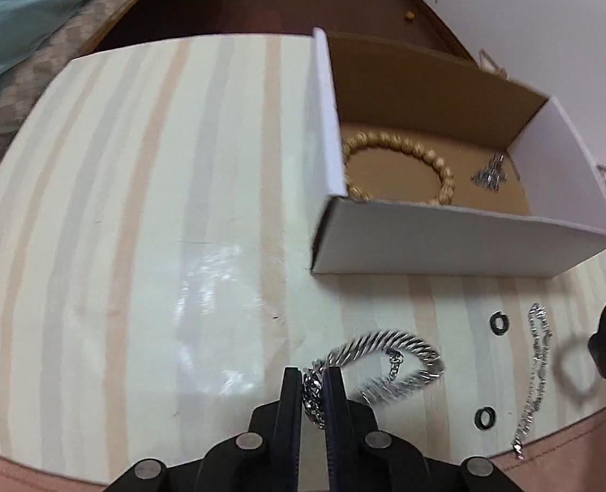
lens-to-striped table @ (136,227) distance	17.2cm
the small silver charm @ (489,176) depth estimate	21.7cm
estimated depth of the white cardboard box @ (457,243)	13.7cm
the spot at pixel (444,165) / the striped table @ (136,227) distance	19.8cm
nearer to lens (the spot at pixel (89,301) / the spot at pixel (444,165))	the spot at pixel (89,301)
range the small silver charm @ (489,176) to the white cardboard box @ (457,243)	11.9cm
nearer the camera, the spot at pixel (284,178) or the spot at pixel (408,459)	the spot at pixel (408,459)
